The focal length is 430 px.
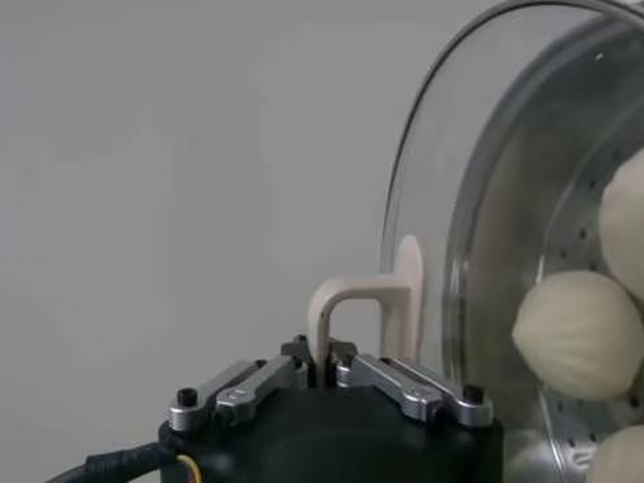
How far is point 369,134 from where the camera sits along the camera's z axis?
1.643 feet

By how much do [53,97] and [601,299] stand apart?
55.4 centimetres

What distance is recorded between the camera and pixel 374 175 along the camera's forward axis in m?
0.508

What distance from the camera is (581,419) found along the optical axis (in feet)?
0.953

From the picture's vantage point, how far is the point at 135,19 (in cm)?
47.2

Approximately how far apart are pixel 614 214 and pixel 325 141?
34.0 cm

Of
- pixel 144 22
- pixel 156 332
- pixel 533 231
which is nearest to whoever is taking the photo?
pixel 533 231

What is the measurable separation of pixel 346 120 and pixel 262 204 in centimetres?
13.5

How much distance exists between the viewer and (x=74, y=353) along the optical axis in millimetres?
515

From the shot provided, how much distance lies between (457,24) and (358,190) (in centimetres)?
20.9

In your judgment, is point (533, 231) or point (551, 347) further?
point (533, 231)

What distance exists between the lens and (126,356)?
520 millimetres

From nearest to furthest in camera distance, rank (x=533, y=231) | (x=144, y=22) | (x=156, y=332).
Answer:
(x=533, y=231)
(x=144, y=22)
(x=156, y=332)

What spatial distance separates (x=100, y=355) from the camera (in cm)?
51.7

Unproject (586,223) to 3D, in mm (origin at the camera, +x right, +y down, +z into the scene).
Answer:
(173, -11, 295)

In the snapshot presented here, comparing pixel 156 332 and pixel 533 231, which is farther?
pixel 156 332

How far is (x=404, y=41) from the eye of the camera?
0.488m

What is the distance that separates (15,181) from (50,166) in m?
0.048

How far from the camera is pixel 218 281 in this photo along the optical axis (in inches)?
20.24

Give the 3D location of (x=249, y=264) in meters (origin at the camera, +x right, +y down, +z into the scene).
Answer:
(-0.087, 0.027, 0.514)

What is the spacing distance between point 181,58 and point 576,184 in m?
0.408

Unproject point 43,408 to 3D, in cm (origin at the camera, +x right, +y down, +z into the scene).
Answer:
(-35.7, 21.4, 52.2)

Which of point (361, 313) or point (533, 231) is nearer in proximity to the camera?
point (533, 231)
